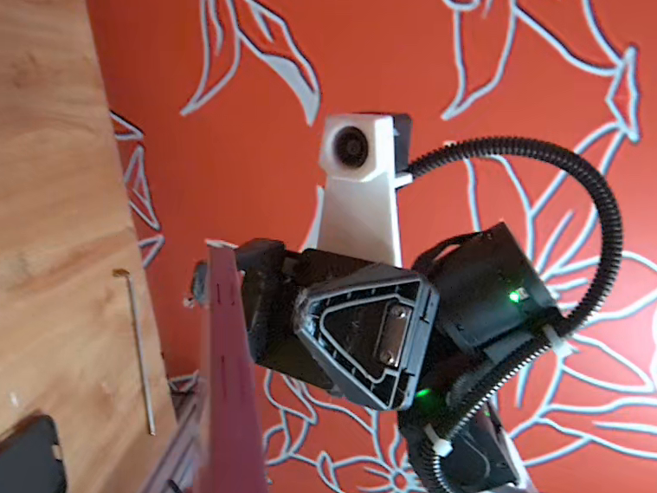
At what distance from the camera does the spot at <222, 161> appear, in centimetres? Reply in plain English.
Its depth is about 75.8 centimeters.
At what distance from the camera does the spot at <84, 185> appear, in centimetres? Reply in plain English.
Its depth is about 58.6 centimeters.
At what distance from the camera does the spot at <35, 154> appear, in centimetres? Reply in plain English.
Its depth is about 50.4 centimeters.
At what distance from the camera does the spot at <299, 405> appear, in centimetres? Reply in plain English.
Its depth is about 82.8 centimeters.
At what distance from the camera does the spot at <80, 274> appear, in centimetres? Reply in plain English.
Its depth is about 55.6 centimeters.
